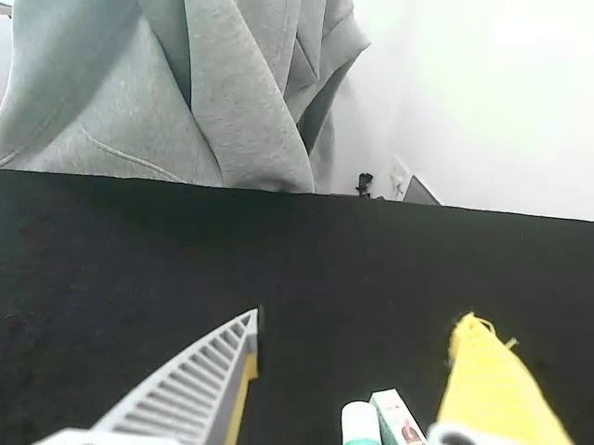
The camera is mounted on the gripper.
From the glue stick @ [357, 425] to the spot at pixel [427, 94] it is 1.189 m.
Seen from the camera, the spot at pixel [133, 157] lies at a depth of 0.407 m.
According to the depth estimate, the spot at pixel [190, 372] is 0.093 m from the camera.
